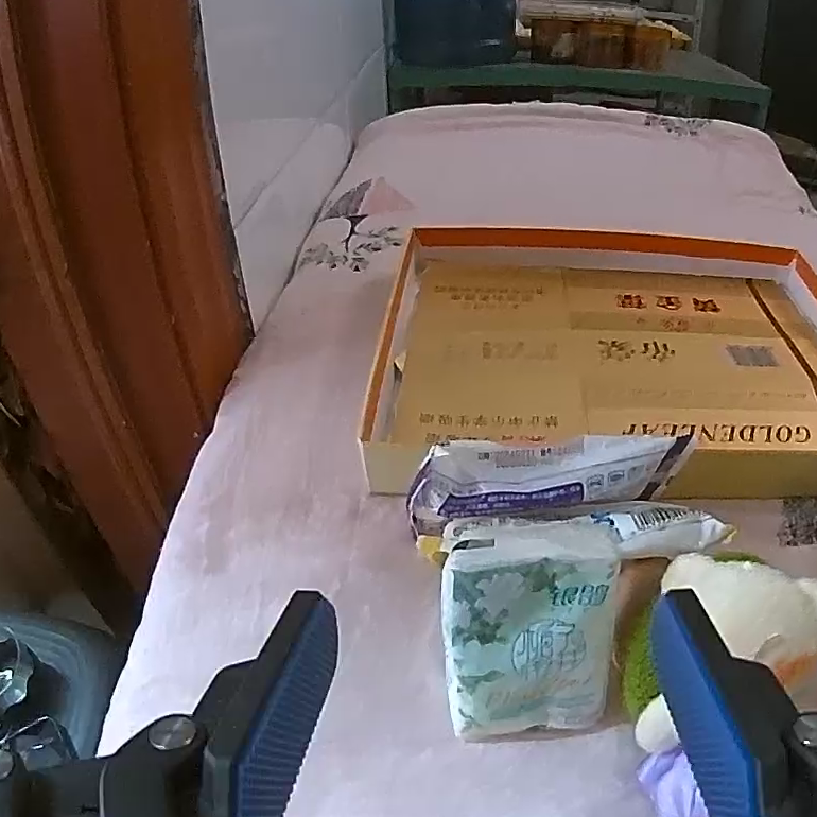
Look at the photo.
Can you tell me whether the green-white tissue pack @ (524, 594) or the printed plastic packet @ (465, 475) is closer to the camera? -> the green-white tissue pack
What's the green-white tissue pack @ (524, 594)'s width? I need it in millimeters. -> 56 mm
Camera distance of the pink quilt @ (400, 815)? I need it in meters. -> 0.195 m
